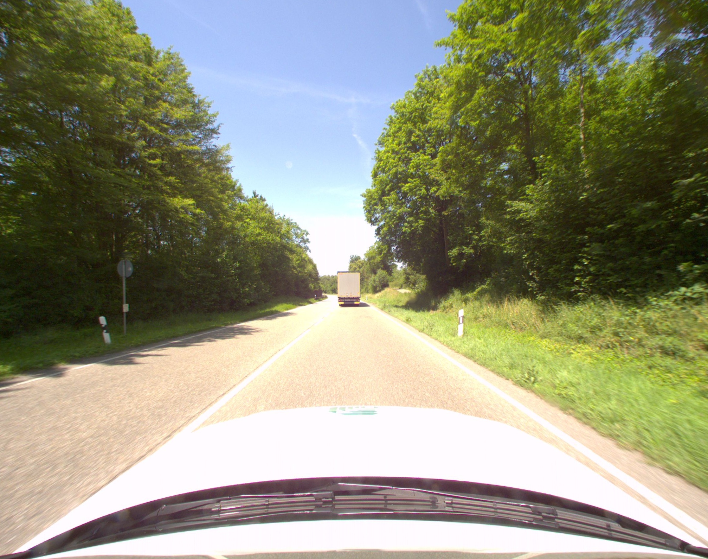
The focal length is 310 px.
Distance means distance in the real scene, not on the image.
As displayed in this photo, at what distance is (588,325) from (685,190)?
3.49 m

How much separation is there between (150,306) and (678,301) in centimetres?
2063

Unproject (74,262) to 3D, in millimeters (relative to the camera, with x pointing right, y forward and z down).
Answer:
(-12322, 13380, -755)

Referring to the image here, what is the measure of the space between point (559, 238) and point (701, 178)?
3389mm

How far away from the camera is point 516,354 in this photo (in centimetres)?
652

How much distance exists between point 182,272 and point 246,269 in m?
8.20

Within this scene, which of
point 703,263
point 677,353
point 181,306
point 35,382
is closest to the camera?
point 35,382

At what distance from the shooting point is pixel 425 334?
11.0m

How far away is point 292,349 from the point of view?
329 inches

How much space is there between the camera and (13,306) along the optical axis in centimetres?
828

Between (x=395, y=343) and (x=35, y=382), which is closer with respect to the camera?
(x=35, y=382)

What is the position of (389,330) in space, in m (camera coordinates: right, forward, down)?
(1.44, 12.39, 2.04)

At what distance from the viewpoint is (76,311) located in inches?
469

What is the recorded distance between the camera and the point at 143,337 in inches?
423

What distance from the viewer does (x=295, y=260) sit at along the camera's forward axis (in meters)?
52.5

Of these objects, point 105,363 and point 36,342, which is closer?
point 105,363

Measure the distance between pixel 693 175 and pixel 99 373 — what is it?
12.5 meters

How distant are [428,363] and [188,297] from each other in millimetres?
20339

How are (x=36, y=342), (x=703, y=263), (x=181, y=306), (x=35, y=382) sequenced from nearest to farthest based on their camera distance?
(x=35, y=382) → (x=703, y=263) → (x=36, y=342) → (x=181, y=306)

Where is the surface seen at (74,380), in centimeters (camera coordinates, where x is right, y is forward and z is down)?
(-510, 545, 183)

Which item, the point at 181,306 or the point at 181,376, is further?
the point at 181,306

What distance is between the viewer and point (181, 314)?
1786 centimetres

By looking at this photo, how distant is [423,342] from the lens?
9420 millimetres
